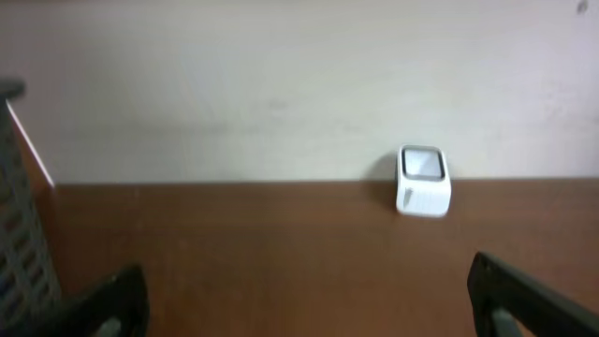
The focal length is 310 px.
Identify the one closer to the camera: the surface at (68, 238) or the surface at (50, 300).
the surface at (50, 300)
What's the range from the camera to the surface at (33, 217)? I need it in cm.
about 29.3 cm
Depth to the surface at (327, 130), please. I need it in cm.
about 62.8 cm
In this photo, does the surface at (437, 53) lie less than 30 cm from the point the shot was taken from?
no
How far are the surface at (65, 49) and the surface at (275, 165) from each other? I need it in cm.
about 44.9 cm
How far does the surface at (50, 300) sit from the surface at (327, 130)? I need it in cm.
about 49.5 cm
Is the surface at (65, 49) less than 100 cm out from the lens?
yes
